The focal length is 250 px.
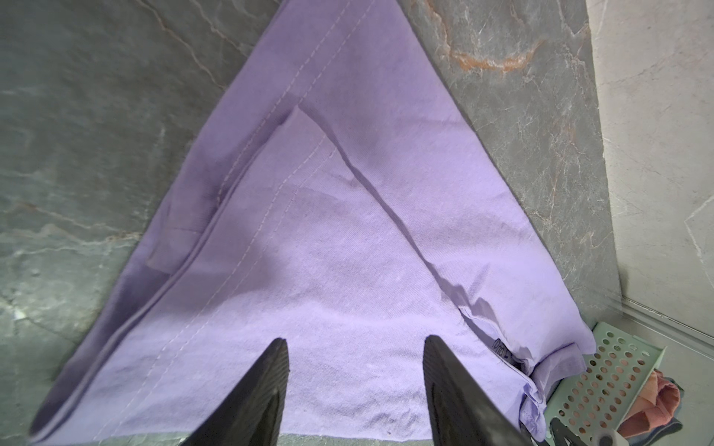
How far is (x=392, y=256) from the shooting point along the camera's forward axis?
0.138 m

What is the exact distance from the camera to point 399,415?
19.3 cm

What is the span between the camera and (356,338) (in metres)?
0.145

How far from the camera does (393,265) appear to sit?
0.459 ft

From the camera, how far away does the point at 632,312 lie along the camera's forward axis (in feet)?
1.986

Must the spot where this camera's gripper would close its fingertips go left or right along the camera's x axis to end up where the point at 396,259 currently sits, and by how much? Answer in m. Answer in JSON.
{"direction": "right", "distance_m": 0.023}

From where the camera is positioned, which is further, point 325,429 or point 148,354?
point 325,429

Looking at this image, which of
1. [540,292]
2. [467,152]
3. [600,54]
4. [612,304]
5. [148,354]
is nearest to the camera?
[148,354]

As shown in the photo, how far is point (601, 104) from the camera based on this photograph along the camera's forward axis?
0.843 ft

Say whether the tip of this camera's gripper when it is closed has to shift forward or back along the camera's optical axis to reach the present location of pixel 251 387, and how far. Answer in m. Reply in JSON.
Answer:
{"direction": "back", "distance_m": 0.026}

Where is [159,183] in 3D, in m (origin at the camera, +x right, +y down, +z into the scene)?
(-0.070, -0.009, 0.088)

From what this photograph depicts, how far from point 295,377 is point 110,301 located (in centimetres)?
9.1

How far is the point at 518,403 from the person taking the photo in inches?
13.38

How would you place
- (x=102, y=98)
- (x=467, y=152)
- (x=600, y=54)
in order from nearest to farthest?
1. (x=102, y=98)
2. (x=467, y=152)
3. (x=600, y=54)

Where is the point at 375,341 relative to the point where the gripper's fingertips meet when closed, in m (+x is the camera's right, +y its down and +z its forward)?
(0.012, 0.023, 0.058)

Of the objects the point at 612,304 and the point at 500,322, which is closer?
the point at 500,322

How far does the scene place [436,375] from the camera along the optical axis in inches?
3.20

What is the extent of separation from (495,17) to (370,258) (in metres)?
0.143

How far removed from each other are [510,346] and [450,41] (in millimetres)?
284

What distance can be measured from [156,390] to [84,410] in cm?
2.1

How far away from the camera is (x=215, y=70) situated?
0.282 ft

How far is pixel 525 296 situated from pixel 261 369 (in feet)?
0.907

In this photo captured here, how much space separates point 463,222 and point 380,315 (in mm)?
79

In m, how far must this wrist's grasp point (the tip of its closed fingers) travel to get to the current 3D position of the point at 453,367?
0.036

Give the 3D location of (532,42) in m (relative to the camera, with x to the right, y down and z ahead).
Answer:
(0.112, -0.101, 0.159)

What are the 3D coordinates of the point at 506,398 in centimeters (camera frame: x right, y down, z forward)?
(18.6, 21.8, 31.2)
